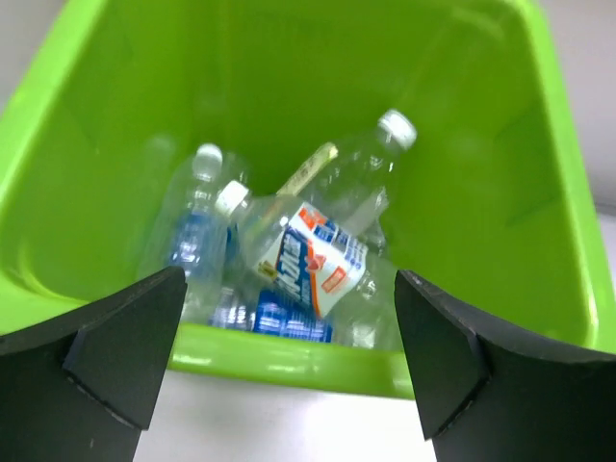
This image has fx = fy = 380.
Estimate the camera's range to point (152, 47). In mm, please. Measured from the camera, point (152, 47) is 272 mm away.
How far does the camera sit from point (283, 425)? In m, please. In camera coordinates, point (283, 425) has a depth of 0.47 m.
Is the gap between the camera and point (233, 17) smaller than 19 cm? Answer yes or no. no
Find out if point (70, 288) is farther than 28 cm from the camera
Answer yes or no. no
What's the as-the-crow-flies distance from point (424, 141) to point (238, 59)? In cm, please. The Euclidean distance from point (424, 141) to point (238, 59) measures 20 cm.
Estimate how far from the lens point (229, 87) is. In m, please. The camera sees point (229, 87) at a depth of 0.38 m.
